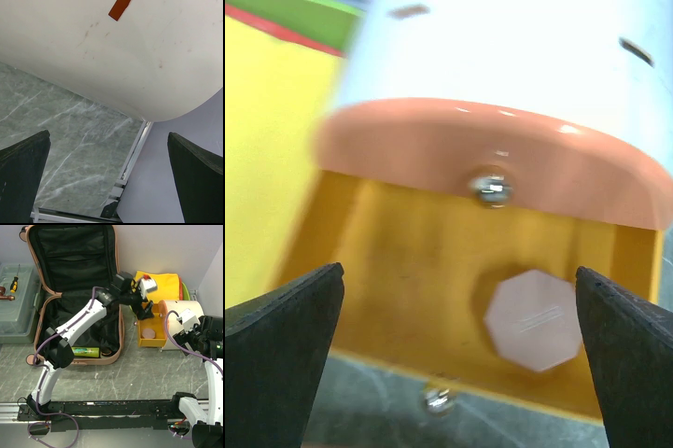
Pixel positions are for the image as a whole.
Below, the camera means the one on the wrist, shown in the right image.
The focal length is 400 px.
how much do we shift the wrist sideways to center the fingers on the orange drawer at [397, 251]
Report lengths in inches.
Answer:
Left by 2.1in.
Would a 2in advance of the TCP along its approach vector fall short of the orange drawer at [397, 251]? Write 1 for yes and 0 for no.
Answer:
1
